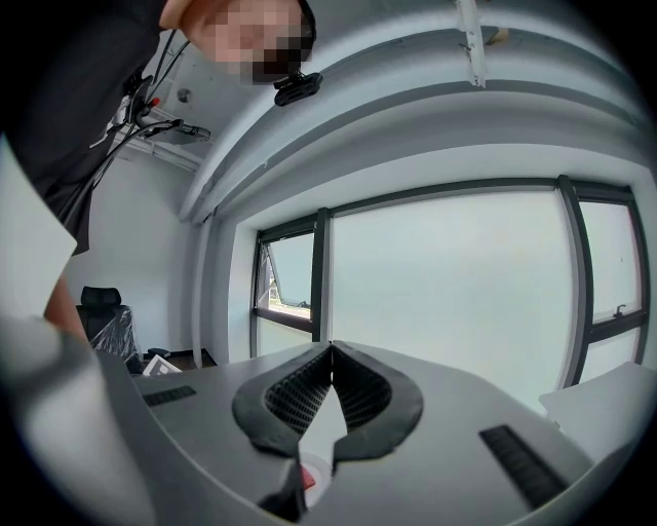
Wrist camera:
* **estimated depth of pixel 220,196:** 117.7cm
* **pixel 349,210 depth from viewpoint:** 105.5cm
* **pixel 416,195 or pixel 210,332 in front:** Pixel 416,195
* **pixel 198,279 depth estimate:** 156.3cm
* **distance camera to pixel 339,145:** 78.9cm
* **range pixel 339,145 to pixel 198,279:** 204.9cm
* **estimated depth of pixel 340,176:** 76.7cm
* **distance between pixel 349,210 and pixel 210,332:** 223.7cm
